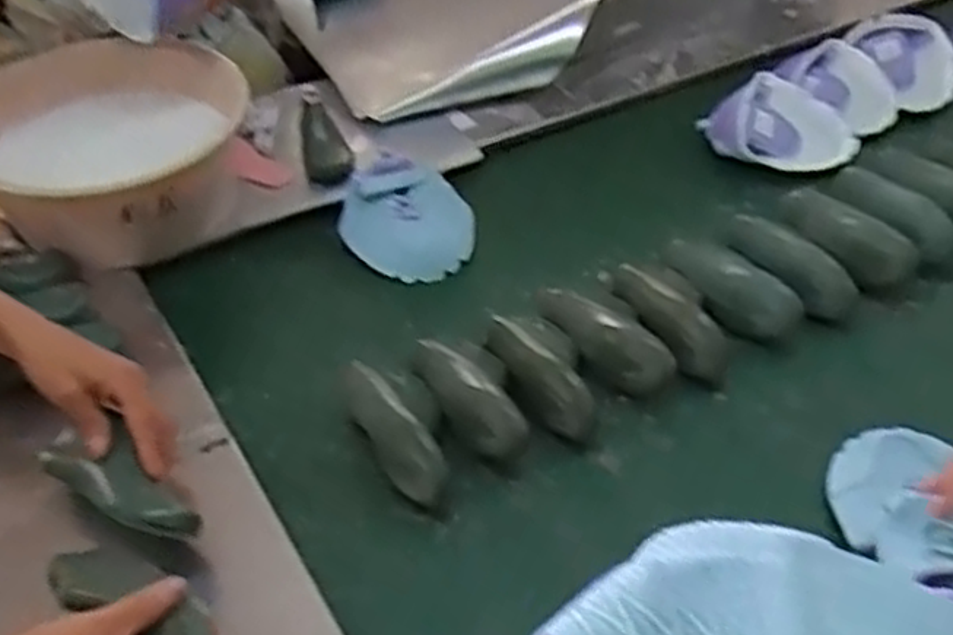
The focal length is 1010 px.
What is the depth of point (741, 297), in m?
0.981
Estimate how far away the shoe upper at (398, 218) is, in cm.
110.5
